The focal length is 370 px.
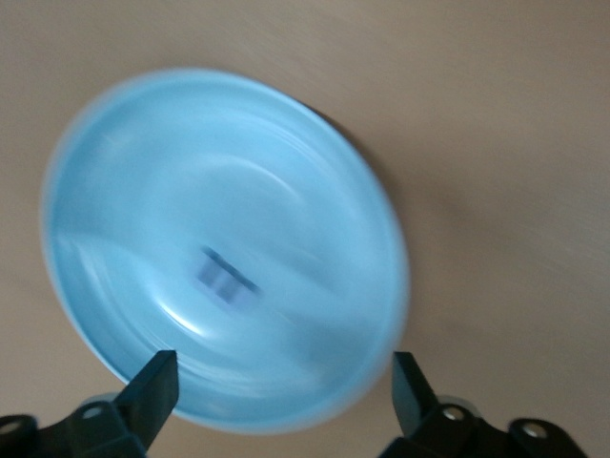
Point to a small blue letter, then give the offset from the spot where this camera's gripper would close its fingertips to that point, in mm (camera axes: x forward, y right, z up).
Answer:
(224,278), offset (49, -38, 36)

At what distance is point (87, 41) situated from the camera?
19.6 centimetres

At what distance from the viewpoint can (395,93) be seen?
174 millimetres

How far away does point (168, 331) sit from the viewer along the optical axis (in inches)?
9.18

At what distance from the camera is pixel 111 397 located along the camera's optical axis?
0.254 meters

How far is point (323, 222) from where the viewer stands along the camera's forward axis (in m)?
0.191

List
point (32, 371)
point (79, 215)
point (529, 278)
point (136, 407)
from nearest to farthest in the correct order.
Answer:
1. point (136, 407)
2. point (529, 278)
3. point (79, 215)
4. point (32, 371)

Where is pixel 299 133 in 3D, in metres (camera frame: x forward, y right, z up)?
(0.172, -0.004, 0.047)

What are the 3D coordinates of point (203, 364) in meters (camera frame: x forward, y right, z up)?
(0.232, -0.066, -0.082)

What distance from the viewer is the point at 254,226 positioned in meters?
0.201

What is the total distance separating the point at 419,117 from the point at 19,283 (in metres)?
0.282

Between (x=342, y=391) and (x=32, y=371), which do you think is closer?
(x=342, y=391)

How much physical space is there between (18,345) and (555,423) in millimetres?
363

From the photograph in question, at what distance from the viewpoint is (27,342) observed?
0.271 meters

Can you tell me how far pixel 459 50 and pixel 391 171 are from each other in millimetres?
61

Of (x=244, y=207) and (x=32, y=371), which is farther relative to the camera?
(x=32, y=371)

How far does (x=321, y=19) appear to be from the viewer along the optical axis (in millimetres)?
171

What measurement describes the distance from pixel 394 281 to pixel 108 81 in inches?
7.30
